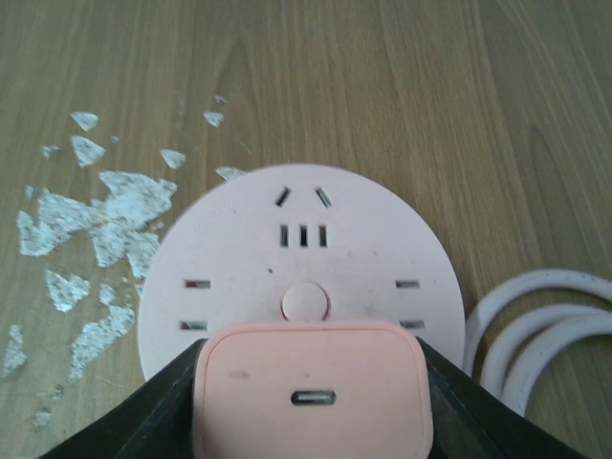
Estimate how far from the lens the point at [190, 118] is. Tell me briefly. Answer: From the lens, the point at [190, 118] is about 6.9 inches away.
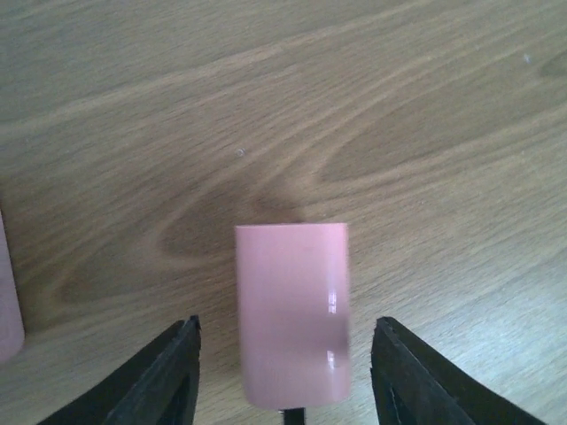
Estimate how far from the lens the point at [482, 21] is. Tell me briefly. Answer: From the lens, the point at [482, 21] is about 5.2 inches away.
